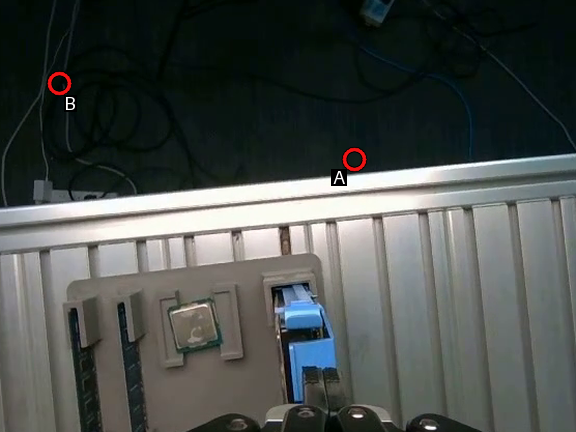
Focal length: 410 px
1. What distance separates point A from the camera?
That's 46.4 inches.
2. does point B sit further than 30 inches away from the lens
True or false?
True
